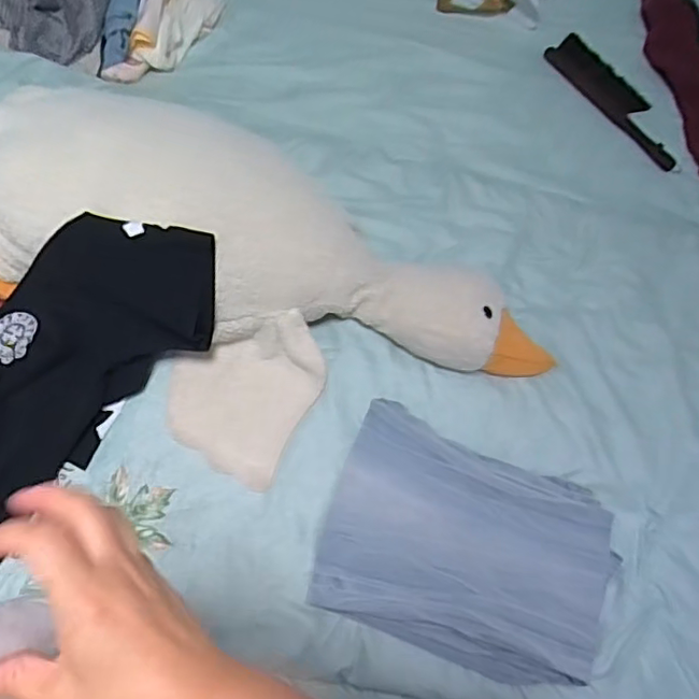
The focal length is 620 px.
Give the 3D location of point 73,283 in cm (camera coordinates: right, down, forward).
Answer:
(-34.0, -8.2, 75.8)

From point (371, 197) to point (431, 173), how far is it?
12.5 cm

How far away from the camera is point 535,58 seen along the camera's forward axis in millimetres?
1270

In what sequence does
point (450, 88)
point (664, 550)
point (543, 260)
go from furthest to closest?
point (450, 88), point (543, 260), point (664, 550)

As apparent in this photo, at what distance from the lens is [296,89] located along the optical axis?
1.202 metres

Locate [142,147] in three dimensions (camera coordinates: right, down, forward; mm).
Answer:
(-262, -255, 779)

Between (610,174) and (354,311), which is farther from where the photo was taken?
(610,174)

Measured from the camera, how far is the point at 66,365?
30.35 inches

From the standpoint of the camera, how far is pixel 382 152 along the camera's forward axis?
1.089m

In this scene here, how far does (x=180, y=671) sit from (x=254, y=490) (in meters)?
0.542

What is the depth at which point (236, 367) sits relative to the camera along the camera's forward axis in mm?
863

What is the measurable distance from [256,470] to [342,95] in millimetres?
779

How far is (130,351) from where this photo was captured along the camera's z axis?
779 millimetres

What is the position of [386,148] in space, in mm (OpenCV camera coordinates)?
(66, -357, 1094)

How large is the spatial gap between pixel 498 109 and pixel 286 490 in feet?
2.755

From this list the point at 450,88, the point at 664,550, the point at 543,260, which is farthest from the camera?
the point at 450,88

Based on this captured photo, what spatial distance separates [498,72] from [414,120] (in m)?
0.227

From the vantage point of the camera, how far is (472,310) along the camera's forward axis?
2.819ft

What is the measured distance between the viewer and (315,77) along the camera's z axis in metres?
1.228

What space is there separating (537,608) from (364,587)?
214mm

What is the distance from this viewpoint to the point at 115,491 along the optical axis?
812 millimetres

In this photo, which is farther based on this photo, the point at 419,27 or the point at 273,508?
the point at 419,27

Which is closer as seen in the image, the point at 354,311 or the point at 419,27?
the point at 354,311
